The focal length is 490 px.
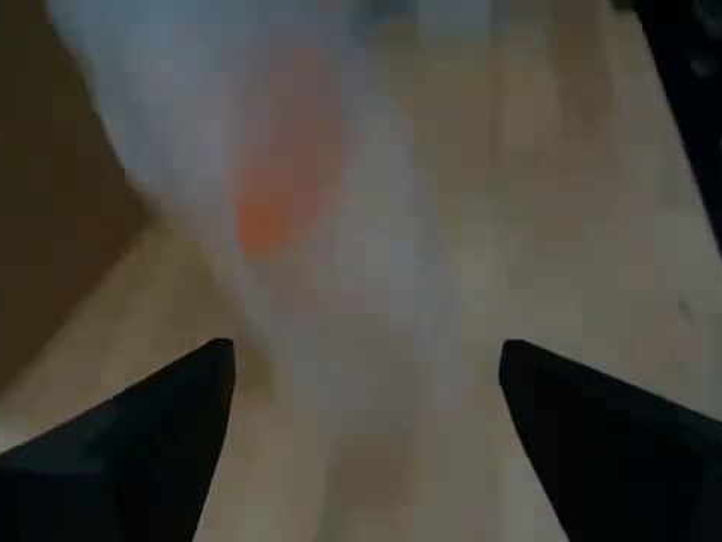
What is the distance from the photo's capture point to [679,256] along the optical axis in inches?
11.61

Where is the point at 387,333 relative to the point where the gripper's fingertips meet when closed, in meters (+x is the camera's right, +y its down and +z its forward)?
(0.014, 0.017, 0.184)

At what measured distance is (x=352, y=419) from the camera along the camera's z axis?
0.264 metres

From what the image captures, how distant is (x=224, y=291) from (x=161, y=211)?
11.2 centimetres

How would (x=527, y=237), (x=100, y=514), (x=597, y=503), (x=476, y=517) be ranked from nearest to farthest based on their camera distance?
(x=100, y=514) < (x=597, y=503) < (x=476, y=517) < (x=527, y=237)

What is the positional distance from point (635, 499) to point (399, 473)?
0.187 metres

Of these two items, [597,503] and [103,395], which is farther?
[103,395]

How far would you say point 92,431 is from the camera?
0.201 ft

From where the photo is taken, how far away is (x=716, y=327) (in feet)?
0.871

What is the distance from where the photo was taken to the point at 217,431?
9.2 centimetres

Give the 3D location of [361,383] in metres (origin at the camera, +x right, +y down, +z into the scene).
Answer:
(0.000, 0.063, 0.275)

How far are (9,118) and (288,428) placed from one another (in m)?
0.253

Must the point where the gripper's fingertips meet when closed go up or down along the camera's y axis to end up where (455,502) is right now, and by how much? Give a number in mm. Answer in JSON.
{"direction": "down", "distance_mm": 89}

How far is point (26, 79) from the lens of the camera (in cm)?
28.5

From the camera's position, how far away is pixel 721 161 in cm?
33.5

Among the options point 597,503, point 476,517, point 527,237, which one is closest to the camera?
point 597,503

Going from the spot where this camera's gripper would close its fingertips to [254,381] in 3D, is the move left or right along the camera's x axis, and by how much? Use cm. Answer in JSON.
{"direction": "left", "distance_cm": 6.4}

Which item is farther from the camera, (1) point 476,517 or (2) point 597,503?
(1) point 476,517

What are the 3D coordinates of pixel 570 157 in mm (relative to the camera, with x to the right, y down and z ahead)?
(148, -80, 358)

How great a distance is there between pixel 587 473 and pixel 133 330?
0.307 m

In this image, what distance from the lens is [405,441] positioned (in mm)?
253

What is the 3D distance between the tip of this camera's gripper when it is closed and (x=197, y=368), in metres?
0.039

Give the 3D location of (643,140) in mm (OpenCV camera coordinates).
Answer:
(196, -91, 356)

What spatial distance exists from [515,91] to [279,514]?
36.4 cm

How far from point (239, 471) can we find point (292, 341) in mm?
81

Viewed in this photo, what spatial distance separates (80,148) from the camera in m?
0.333
